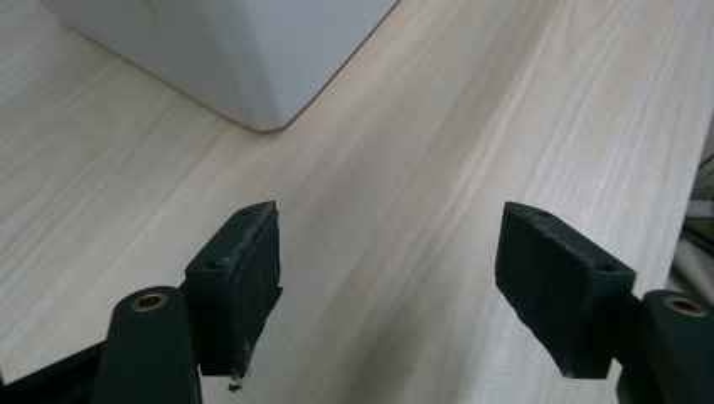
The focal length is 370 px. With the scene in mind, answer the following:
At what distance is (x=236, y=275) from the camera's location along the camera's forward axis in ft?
0.227

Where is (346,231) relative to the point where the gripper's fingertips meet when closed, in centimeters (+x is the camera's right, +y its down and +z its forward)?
(-1.4, 0.4, 3.6)

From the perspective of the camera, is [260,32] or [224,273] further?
[260,32]

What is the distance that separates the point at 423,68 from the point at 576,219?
0.099 metres

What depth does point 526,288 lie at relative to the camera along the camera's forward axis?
8.7 cm

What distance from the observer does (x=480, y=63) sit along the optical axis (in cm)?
18.2

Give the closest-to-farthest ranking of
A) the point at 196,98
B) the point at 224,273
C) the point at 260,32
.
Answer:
the point at 224,273 → the point at 260,32 → the point at 196,98

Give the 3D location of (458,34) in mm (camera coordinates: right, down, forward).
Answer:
(53, -87, 189)

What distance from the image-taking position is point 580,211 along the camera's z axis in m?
0.152

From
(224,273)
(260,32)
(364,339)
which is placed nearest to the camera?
(224,273)

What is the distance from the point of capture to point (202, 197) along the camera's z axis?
0.510 ft

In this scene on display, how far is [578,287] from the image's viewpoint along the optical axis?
7.0 cm

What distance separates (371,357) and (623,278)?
0.089 m

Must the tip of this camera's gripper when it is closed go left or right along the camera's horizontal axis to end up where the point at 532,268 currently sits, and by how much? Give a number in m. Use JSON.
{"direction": "right", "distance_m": 0.031}

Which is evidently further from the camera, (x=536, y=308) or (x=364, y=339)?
(x=364, y=339)

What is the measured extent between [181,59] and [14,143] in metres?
0.100

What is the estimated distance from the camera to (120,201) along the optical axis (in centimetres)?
15.5

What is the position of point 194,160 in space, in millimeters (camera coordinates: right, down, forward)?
(-72, -19, 162)

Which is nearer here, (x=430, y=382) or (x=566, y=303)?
(x=566, y=303)

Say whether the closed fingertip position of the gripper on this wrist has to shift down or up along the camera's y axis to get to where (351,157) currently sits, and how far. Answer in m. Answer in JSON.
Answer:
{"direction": "up", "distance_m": 0.027}

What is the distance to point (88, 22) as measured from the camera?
162 millimetres

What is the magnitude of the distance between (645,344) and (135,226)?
6.58 inches

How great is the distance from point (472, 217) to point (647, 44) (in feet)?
0.453

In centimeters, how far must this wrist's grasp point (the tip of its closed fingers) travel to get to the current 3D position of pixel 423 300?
4.2

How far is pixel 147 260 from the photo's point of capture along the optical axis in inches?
5.72

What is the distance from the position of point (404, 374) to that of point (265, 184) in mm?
94

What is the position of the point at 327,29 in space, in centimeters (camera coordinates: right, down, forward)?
(-1.2, -6.8, 14.4)
